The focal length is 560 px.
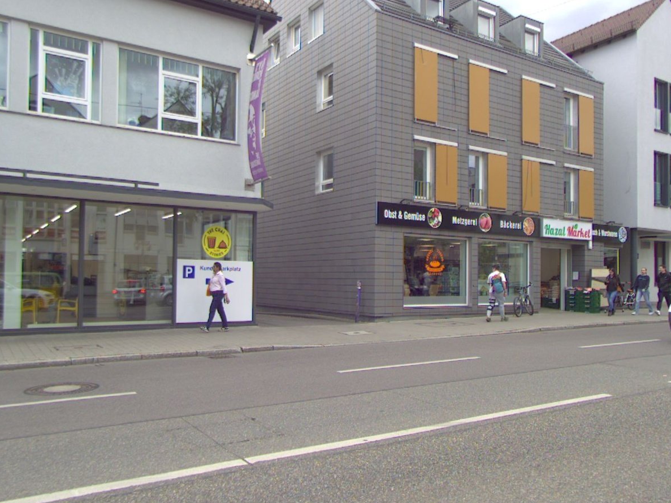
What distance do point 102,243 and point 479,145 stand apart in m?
12.7

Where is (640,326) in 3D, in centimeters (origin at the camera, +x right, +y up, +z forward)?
(818, -196, 1556)

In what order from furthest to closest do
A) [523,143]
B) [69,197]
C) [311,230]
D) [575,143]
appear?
[575,143]
[523,143]
[311,230]
[69,197]

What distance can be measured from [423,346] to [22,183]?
8660 mm

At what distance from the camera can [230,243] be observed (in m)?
14.9

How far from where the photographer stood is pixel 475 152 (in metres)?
19.6

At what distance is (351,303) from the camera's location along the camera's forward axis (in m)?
17.4

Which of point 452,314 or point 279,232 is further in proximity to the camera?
point 279,232

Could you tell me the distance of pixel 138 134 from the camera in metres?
13.0

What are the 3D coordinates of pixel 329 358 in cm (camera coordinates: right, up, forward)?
(-11, -170, 921)

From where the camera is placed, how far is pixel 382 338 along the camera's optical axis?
12374 millimetres

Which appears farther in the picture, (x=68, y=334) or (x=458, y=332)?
(x=458, y=332)

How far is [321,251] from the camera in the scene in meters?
18.8

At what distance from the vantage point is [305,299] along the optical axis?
1964 cm

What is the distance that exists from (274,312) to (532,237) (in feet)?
32.2

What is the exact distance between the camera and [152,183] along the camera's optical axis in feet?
43.0

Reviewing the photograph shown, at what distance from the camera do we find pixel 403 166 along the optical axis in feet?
57.2

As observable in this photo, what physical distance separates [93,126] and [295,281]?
9640 millimetres

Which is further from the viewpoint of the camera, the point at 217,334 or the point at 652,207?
the point at 652,207

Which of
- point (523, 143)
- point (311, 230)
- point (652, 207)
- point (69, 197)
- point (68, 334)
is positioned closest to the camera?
point (68, 334)

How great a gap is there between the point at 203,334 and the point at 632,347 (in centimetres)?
840

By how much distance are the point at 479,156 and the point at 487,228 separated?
2402 millimetres

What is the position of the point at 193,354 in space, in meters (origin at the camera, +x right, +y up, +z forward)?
(-2.57, -1.77, 9.81)
